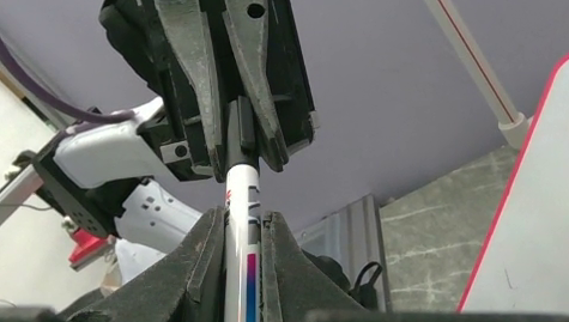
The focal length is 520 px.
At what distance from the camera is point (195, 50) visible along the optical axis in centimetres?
21.4

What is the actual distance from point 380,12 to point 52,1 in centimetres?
44.3

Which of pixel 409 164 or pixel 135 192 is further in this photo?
pixel 409 164

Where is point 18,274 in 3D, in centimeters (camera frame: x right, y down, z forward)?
(-147.7, 63.1, 282.4)

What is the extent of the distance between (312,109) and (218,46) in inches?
2.33

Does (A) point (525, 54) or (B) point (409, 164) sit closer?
(A) point (525, 54)

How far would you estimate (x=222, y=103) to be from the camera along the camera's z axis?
0.648ft

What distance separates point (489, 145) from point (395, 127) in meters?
0.138

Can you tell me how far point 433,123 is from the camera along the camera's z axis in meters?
0.754

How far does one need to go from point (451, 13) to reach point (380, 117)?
19.3 centimetres

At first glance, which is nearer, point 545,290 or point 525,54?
point 545,290

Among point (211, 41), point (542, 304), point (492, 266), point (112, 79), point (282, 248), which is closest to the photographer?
point (282, 248)

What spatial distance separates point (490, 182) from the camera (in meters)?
0.694

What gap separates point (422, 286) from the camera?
2.065ft

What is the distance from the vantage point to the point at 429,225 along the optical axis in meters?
0.706

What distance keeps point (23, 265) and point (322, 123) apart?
269.6 centimetres

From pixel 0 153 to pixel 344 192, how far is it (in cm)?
309.4

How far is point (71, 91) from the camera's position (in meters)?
0.771

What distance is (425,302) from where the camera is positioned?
1.997 ft

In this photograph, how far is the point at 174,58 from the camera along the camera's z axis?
237mm

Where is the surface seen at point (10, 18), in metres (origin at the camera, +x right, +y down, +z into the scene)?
(-0.388, -0.201, 0.714)

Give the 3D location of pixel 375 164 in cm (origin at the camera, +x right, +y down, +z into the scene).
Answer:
(13.9, 0.5, 80.2)

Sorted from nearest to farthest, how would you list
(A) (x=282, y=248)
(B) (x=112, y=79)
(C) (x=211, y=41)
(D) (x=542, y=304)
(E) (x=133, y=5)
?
(A) (x=282, y=248) → (C) (x=211, y=41) → (E) (x=133, y=5) → (D) (x=542, y=304) → (B) (x=112, y=79)
